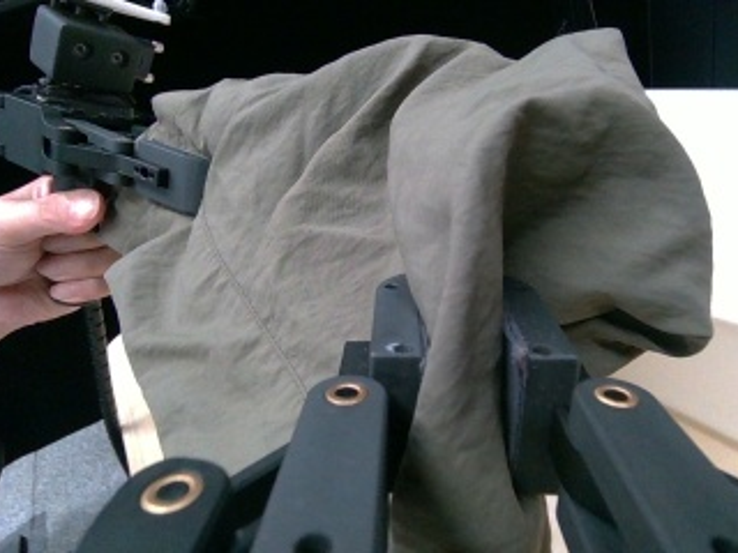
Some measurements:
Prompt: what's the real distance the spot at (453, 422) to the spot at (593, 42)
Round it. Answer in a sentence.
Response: The actual distance between the spot at (453, 422) and the spot at (593, 42) is close to 9 centimeters.

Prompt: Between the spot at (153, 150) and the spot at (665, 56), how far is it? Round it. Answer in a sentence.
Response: In the real scene, the spot at (665, 56) and the spot at (153, 150) are separated by 164 centimeters, point to point.

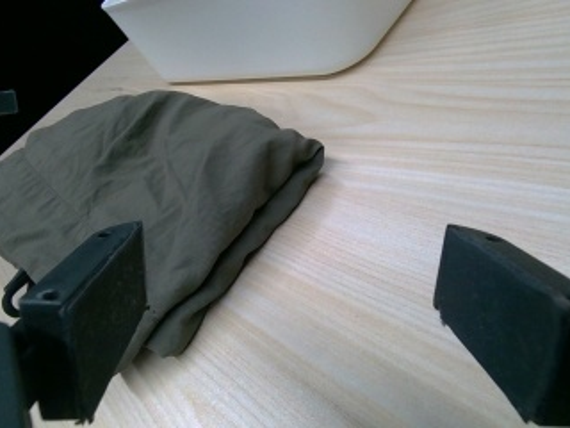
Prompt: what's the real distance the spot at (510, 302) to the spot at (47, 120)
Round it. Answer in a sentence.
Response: The actual distance between the spot at (510, 302) and the spot at (47, 120) is close to 67 centimeters.

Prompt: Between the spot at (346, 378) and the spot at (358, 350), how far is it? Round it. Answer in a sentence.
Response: In the real scene, the spot at (358, 350) and the spot at (346, 378) are separated by 1 centimeter, point to point.

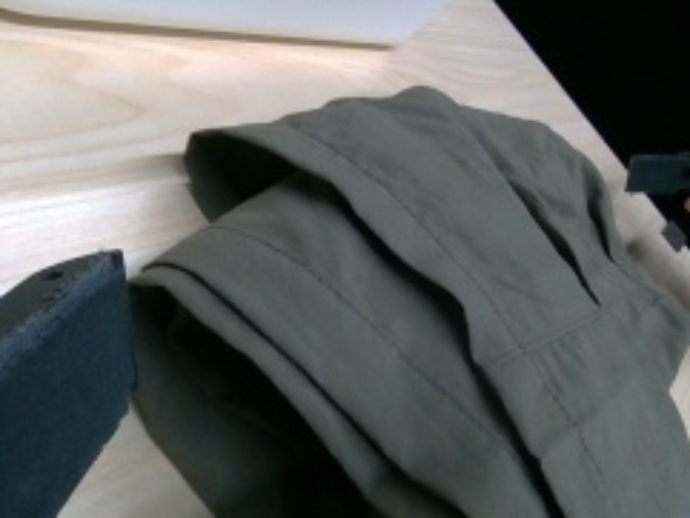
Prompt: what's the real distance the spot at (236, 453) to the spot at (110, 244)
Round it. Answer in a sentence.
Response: The actual distance between the spot at (236, 453) and the spot at (110, 244) is close to 6 centimeters.

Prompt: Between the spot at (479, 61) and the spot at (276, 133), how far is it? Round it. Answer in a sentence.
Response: In the real scene, the spot at (276, 133) and the spot at (479, 61) are separated by 31 centimeters, point to point.

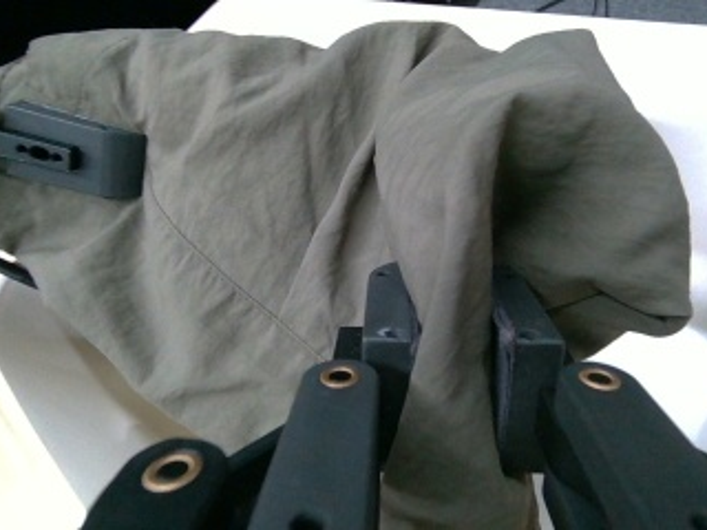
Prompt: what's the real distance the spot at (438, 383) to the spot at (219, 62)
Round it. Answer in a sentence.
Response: The actual distance between the spot at (438, 383) and the spot at (219, 62) is close to 14 centimeters.

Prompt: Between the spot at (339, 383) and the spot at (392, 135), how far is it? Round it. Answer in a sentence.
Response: In the real scene, the spot at (392, 135) and the spot at (339, 383) are separated by 6 centimeters, point to point.

